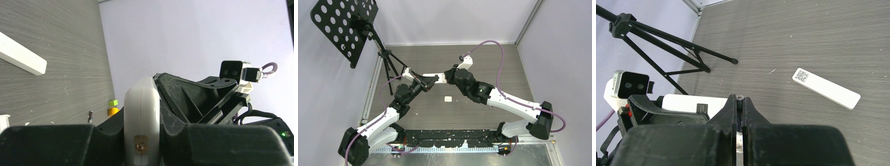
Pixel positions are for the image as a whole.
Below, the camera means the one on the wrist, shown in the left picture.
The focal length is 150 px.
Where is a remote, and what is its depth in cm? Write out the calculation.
Pixel: (142, 104)
Edge pixels: (123, 121), (159, 121)
Span in the image = 159 − 123 = 36 px
True span ≈ 1.6 cm
Depth = focal length × true span ÷ span in the image = 150 × 1.6 ÷ 36 = 6.7 cm
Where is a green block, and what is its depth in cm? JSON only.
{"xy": [112, 102], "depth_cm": 70.5}
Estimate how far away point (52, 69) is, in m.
0.383
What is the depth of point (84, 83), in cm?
52.0
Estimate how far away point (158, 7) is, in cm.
77.8
